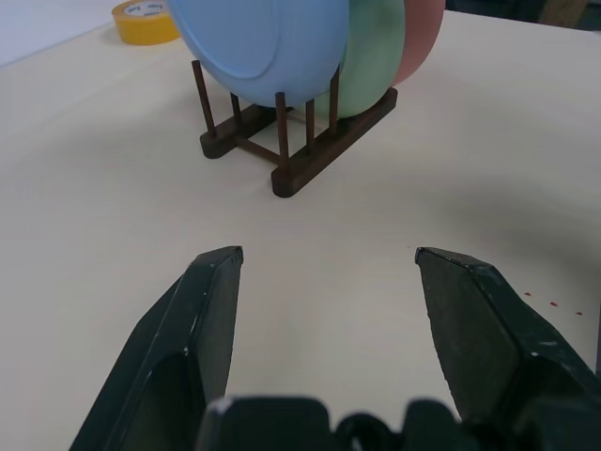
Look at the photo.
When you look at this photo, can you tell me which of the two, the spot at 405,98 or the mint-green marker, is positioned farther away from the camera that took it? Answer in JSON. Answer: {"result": null}
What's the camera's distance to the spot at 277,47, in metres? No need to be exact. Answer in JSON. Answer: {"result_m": 0.25}
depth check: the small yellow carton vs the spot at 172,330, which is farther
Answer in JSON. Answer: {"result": null}
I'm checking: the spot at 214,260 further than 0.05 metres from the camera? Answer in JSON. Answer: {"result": true}
